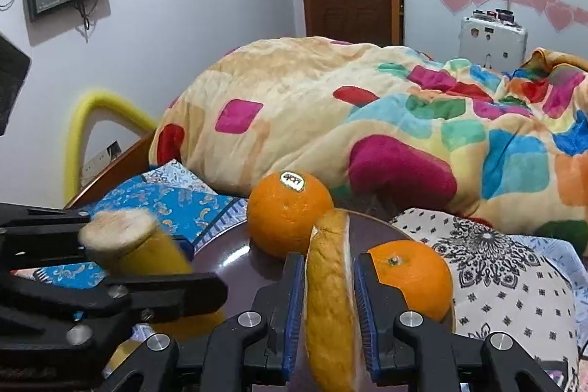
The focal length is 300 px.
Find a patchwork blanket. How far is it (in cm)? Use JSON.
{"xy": [549, 151], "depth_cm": 39.2}
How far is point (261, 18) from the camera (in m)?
1.977
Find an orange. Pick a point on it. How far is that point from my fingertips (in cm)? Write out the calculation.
Where the fingertips would meet: pixel (328, 273), depth ≈ 12.9 cm
Orange: pixel (287, 203), depth ≈ 20.5 cm
Forward = object depth − fingertip depth = 20.5 − 12.9 = 7.6 cm
Right of the fingertips ≈ -2.8 cm
Down from the fingertips ≈ -2.8 cm
Distance = √(forward² + right² + down²) = √(7.6² + (-2.8)² + (-2.8)²) = 8.6 cm
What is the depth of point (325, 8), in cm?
229.6
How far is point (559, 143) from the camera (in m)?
0.416
